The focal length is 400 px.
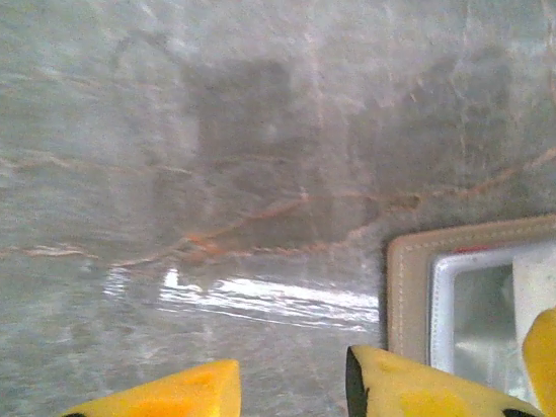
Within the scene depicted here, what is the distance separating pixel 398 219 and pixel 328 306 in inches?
1.46

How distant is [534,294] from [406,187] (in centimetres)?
6.5

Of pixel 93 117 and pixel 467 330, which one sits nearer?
pixel 93 117

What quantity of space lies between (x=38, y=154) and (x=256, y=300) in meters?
0.077

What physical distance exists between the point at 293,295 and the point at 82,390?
7.8cm

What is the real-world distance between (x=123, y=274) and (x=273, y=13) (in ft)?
0.289

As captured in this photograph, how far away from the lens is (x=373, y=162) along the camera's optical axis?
122 mm

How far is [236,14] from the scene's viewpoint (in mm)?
108

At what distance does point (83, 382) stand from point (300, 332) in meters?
0.074

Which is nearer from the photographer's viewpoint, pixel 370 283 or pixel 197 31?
pixel 197 31

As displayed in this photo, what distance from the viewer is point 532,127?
12.4 cm

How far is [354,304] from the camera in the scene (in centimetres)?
13.4

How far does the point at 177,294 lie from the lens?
12.7 cm

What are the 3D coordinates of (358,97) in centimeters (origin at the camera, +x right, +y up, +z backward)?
(2.3, 3.2, -11.6)

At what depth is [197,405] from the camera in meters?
0.066

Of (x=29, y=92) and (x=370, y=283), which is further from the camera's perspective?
(x=370, y=283)

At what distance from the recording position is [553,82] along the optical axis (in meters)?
0.121

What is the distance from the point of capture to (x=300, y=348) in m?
0.137

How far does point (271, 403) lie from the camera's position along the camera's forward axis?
0.141m

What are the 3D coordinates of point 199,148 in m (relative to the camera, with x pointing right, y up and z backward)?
(-0.023, 0.017, -0.116)

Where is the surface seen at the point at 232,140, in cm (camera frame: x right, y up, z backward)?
(-1.3, 2.0, -11.6)
